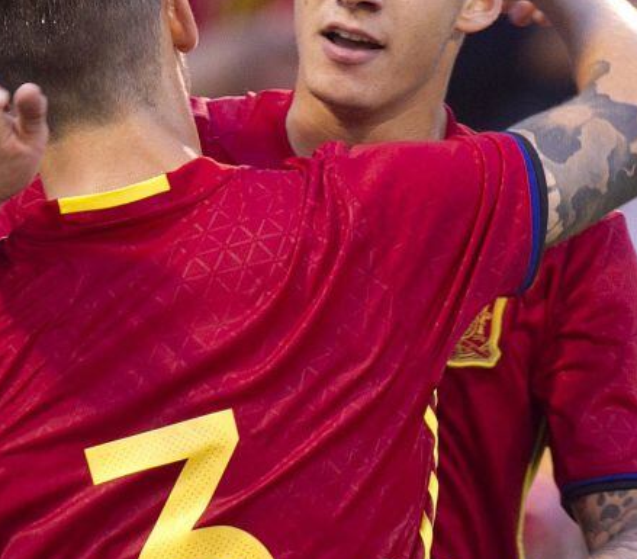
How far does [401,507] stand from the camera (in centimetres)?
575

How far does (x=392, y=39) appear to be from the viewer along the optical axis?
6.77 metres

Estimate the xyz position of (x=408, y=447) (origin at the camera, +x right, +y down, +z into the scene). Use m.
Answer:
(0.13, 0.25, 5.79)

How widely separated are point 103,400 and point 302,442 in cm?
29

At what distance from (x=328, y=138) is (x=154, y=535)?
1488 mm

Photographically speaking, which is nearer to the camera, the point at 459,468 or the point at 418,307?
the point at 418,307

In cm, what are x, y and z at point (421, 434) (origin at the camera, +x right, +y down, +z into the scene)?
(15, 23, 588)

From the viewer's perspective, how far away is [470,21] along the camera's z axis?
6.96 m

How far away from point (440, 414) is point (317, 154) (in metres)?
1.02

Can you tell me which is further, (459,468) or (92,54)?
(459,468)

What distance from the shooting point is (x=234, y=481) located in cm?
558

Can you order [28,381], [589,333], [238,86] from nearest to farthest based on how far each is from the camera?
[28,381]
[589,333]
[238,86]

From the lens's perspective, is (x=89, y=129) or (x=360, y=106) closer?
(x=89, y=129)

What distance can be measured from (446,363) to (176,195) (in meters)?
0.62

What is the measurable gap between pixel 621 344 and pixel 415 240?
112 centimetres

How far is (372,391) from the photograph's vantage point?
5.66 meters

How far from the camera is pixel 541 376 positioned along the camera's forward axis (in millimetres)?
6817

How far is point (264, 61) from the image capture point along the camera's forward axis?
13858 millimetres

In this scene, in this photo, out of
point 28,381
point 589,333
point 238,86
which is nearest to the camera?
point 28,381

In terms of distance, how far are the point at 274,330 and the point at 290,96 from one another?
154 cm

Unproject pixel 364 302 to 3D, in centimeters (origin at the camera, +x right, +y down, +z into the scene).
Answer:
(7, 3, 566)

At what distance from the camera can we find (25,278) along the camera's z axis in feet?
18.5

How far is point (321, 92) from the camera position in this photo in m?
6.76
